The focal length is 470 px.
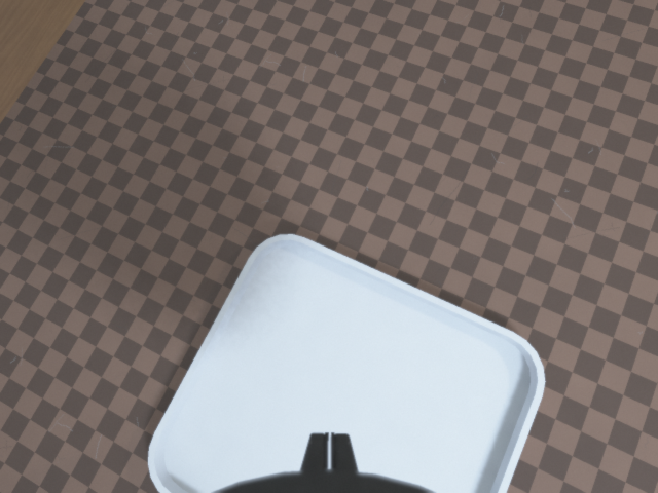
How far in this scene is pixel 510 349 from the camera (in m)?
0.243

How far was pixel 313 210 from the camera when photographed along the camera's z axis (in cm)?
27.9

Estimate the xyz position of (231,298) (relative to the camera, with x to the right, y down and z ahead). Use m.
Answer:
(-0.053, 0.028, 0.255)

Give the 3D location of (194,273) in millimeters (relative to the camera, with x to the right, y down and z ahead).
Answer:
(-80, 16, 277)

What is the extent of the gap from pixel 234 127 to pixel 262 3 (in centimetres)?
9.7

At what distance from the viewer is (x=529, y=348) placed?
0.760 ft

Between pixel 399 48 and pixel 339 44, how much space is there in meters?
0.039

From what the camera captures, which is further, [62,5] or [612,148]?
[62,5]

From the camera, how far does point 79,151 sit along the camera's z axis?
0.308 m

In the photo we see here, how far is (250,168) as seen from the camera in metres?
0.291

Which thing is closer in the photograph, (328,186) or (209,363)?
(209,363)

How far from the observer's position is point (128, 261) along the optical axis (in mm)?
283

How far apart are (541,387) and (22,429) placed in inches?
11.07

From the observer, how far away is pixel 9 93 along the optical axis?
1.128 meters

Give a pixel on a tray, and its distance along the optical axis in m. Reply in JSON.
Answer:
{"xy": [346, 375], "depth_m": 0.249}

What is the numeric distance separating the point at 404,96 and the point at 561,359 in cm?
17.8

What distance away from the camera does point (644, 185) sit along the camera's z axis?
26.2 cm

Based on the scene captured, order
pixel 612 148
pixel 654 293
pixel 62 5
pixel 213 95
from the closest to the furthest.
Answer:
1. pixel 654 293
2. pixel 612 148
3. pixel 213 95
4. pixel 62 5
